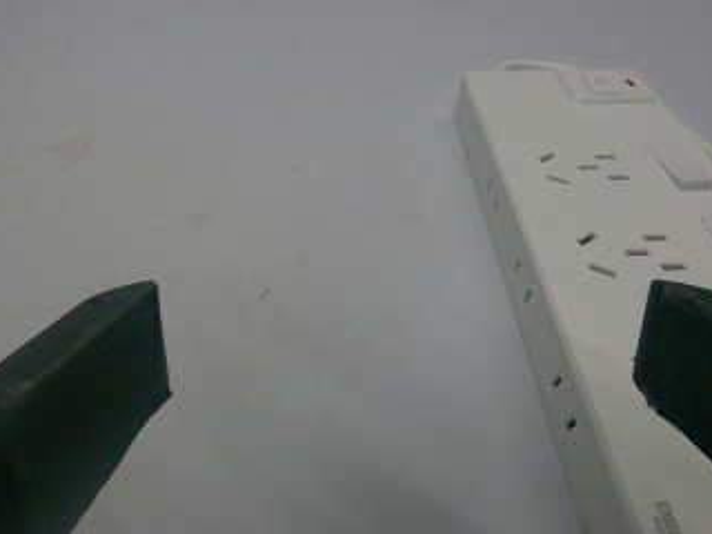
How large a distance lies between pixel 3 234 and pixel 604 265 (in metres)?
0.225

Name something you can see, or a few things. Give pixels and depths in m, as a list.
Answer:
- pale table (216, 145): 0.234 m

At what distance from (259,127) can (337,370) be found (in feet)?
0.466

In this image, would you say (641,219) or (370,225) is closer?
(641,219)

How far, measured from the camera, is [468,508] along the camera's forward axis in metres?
0.130

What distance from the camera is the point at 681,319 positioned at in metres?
0.079

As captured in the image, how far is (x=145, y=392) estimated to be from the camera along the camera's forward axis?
81mm

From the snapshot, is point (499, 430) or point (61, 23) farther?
point (61, 23)

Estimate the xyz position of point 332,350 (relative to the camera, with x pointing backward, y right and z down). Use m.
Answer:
(-0.161, -0.008, 0.028)

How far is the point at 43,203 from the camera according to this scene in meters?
0.206

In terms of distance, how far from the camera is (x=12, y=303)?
6.73 inches

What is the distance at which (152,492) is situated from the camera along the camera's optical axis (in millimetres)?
131

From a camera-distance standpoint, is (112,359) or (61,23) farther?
(61,23)

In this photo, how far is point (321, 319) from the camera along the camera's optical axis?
0.169 m

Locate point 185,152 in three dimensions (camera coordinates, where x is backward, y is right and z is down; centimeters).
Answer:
(-23.0, -8.1, -5.5)

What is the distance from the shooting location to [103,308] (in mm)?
76

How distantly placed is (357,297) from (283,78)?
0.160 meters

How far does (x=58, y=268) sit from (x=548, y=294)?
0.574 ft
